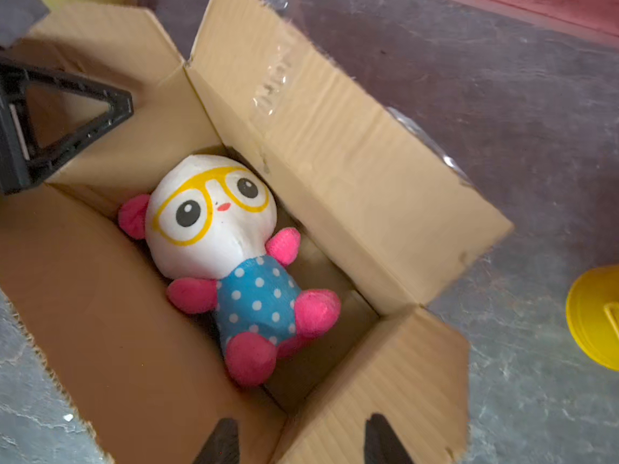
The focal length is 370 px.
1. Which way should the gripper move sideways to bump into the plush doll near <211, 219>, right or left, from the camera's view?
left
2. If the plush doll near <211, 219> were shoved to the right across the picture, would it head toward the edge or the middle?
the middle
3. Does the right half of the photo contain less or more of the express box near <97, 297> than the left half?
less
